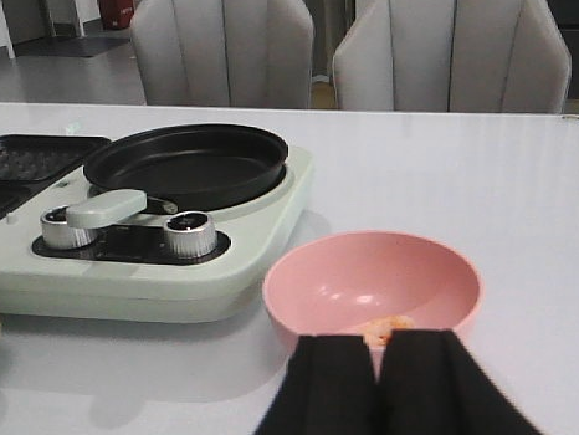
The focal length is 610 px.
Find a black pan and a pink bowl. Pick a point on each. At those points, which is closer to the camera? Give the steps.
Black pan: at (194, 167), depth ≈ 55.4 cm
Pink bowl: at (337, 282), depth ≈ 41.8 cm
Compare the depths: 41.8 < 55.4
Answer: pink bowl
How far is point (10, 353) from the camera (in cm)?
40.6
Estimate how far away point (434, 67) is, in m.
1.323
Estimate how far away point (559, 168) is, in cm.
69.6
